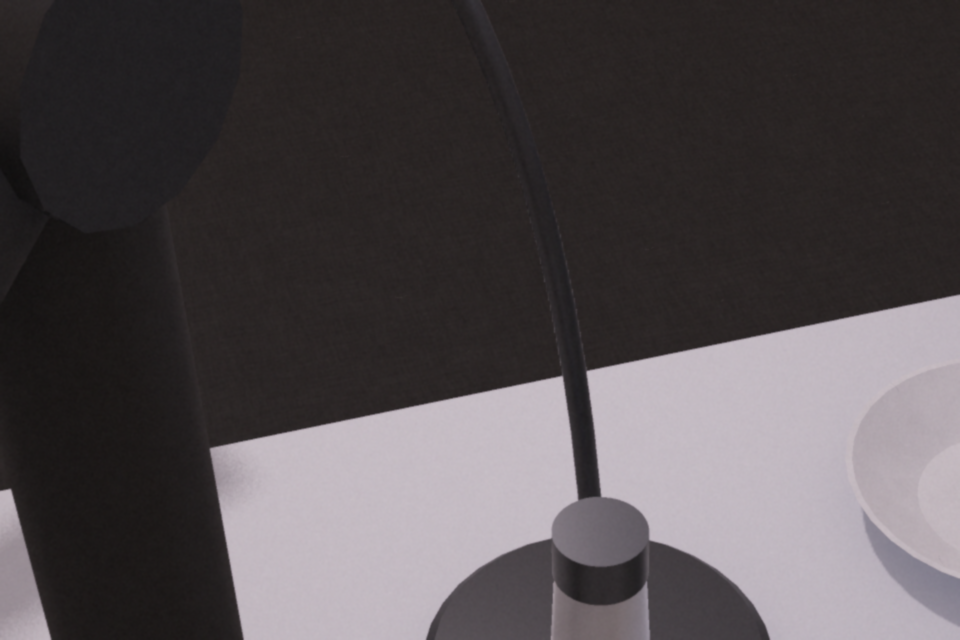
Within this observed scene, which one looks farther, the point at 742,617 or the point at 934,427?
the point at 934,427

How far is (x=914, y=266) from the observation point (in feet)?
7.15

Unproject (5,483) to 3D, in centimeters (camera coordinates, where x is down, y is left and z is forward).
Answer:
(15.4, 44.8, 197.3)

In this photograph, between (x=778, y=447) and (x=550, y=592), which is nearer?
(x=550, y=592)

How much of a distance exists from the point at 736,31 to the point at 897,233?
43.9cm

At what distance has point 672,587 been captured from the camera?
2.980ft

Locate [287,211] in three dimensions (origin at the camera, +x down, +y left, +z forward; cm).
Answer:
(-11.9, 21.2, 229.6)

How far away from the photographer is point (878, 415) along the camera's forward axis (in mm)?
984

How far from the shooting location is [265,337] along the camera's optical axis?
2127 millimetres

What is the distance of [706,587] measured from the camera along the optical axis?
0.91m

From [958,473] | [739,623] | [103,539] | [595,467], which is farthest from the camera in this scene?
[958,473]

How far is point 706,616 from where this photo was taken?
0.89 meters

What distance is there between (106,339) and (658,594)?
482 millimetres

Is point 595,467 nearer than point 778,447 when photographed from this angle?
Yes

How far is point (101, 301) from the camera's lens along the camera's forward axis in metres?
0.46

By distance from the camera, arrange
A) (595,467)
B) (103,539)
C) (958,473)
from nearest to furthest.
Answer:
(103,539)
(595,467)
(958,473)

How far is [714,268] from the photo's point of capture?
7.181 ft

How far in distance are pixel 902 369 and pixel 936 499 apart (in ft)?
0.32

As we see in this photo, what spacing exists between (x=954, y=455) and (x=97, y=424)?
0.60 m

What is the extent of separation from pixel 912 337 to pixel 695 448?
0.460 ft

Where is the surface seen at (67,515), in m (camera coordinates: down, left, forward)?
(0.047, 0.098, 0.498)

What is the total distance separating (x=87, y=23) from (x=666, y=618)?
1.791ft

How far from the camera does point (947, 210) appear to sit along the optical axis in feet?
7.39
